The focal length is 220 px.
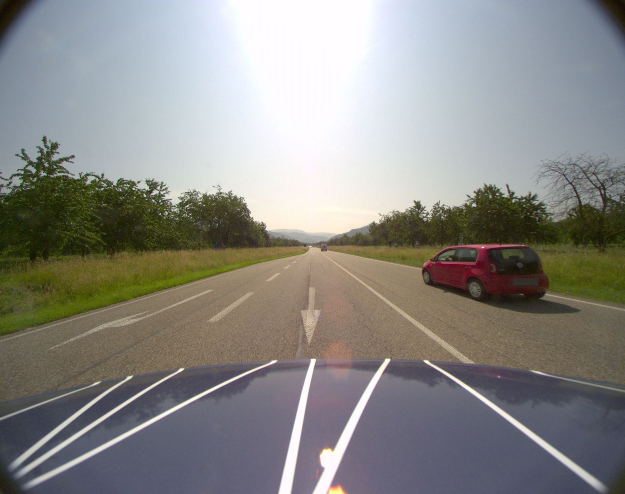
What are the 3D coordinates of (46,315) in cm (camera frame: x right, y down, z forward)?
(-760, 187, 623)

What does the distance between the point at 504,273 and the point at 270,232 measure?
7730cm

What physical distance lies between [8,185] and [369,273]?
31407 mm

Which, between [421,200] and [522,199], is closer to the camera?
[522,199]

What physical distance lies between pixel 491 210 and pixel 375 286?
25.6 metres

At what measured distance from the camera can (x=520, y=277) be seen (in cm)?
447

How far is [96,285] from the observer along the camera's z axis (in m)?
8.32

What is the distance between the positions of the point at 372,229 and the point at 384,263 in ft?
133

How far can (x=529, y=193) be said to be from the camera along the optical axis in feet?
92.4

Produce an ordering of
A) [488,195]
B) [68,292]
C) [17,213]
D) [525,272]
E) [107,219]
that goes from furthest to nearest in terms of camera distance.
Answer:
[488,195], [107,219], [17,213], [68,292], [525,272]

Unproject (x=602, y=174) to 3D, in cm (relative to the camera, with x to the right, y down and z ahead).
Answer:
(2646, -683, 2009)

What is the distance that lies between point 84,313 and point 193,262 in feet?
41.2

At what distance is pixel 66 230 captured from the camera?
1520cm

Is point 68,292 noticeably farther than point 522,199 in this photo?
No

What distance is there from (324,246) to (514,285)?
7092cm

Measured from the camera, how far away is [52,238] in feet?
44.6

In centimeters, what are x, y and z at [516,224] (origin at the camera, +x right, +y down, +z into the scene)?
(2109, -256, 2286)

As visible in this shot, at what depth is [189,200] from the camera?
36.2m

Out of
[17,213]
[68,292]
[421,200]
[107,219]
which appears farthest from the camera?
[421,200]

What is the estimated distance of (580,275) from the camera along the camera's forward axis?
11.7 feet

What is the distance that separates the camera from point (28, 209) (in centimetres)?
1372

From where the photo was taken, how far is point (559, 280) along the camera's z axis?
150 inches

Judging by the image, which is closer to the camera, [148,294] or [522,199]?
[148,294]
